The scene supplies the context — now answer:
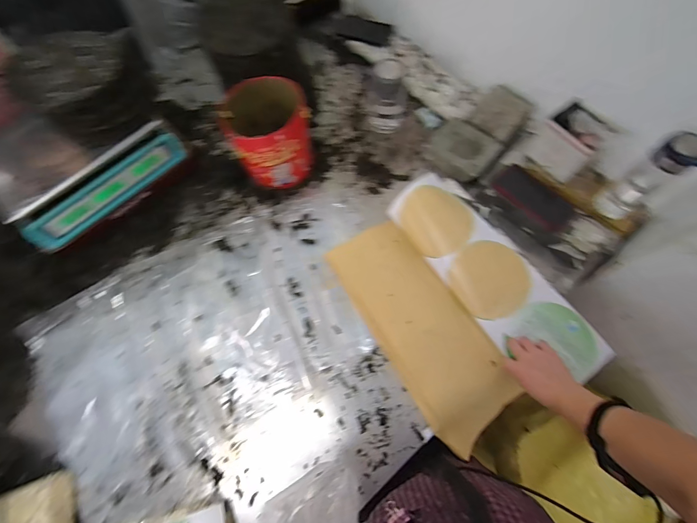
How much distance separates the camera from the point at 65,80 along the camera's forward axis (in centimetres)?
58.6

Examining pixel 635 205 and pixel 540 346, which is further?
pixel 635 205

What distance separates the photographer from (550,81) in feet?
2.334

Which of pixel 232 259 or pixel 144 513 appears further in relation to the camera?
pixel 232 259

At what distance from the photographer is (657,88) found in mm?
663

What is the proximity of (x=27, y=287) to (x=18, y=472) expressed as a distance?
348mm

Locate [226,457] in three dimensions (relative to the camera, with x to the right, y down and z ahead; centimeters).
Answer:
(-22.3, 35.8, 63.0)

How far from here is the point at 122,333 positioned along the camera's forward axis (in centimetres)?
70.4

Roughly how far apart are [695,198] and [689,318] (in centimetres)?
22.6

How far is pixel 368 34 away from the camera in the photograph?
0.973 metres

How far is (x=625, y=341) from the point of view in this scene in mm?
812

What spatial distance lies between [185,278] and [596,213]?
3.001 ft

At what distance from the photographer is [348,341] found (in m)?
0.698

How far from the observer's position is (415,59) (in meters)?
0.918

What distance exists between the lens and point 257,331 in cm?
69.9

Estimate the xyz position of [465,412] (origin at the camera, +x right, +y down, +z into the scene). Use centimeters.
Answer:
(22.2, 28.8, 65.9)

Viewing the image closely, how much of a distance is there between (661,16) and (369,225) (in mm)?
659

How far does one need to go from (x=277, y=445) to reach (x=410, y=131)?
75.9 centimetres

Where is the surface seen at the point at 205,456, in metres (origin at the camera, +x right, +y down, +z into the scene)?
(-0.261, 0.355, 0.629)

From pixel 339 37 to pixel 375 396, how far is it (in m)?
0.977
